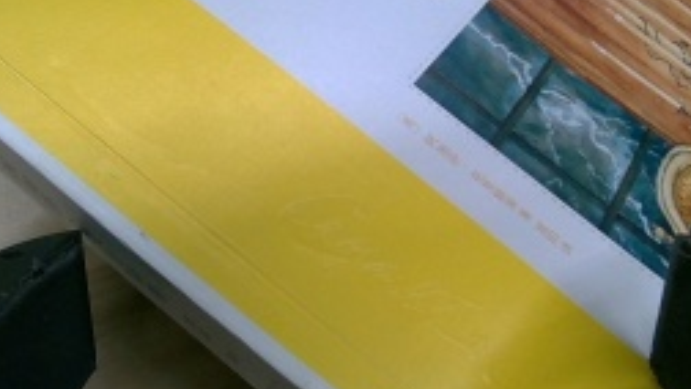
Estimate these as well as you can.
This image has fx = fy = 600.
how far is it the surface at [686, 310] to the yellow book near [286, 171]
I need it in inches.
2.3 in
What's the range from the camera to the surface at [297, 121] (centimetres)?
9.3 cm
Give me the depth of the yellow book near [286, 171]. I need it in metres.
0.088 m
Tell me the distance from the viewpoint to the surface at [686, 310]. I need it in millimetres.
80 mm
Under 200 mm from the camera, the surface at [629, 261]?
yes
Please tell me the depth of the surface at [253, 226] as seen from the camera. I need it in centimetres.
8.3 cm
